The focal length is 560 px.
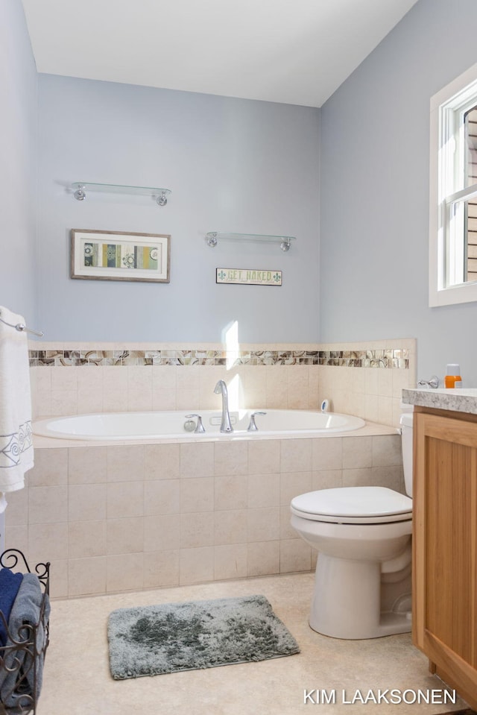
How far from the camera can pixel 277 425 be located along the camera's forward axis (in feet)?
11.5

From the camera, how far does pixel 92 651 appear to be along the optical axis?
1.89 metres

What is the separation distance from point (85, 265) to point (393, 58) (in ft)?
6.71

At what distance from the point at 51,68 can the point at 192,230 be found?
1231 mm

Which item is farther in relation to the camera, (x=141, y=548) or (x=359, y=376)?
(x=359, y=376)

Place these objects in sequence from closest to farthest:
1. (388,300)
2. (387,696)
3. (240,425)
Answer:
(387,696), (388,300), (240,425)

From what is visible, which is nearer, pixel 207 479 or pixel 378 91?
pixel 207 479

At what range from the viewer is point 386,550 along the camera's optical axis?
1.95m

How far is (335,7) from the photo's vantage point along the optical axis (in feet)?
8.76

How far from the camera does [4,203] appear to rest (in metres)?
2.28

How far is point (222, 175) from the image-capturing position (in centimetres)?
362

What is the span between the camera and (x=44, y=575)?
2.12 meters

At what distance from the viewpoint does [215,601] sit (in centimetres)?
225

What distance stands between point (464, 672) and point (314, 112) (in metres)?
3.44

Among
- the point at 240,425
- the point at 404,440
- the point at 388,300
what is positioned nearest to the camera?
the point at 404,440

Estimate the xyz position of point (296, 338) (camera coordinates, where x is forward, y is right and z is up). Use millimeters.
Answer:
(3775, 391, 126)

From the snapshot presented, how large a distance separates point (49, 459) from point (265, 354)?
175 cm

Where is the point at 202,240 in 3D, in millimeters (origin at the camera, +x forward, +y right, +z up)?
(3582, -232, 752)

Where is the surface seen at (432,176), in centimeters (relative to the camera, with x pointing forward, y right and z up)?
(250, 87, 81)

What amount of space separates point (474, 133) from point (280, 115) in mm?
1656

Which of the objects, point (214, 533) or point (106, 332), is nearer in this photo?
point (214, 533)

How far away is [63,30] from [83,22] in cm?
14

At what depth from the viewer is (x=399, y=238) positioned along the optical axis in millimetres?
2811
